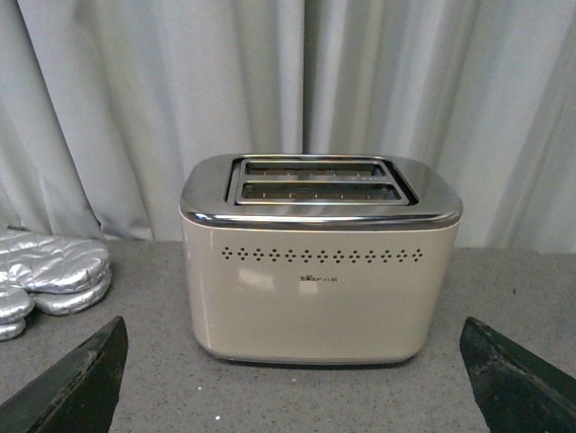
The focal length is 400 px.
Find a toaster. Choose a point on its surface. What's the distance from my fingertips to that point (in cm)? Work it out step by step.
Where the fingertips would meet: pixel (283, 327), depth ≈ 10.0 cm
Toaster: pixel (318, 253), depth ≈ 32.9 cm
Ahead = object depth − fingertip depth = 32.9 − 10.0 = 22.9 cm
Right of the fingertips ≈ 4.6 cm
Down from the fingertips ≈ -1.0 cm
Straight-line distance = √(ahead² + right² + down²) = √(22.9² + 4.6² + (-1.0)²) = 23.4 cm
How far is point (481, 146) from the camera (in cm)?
55.3
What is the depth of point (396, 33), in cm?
50.3
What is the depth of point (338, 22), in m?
0.465
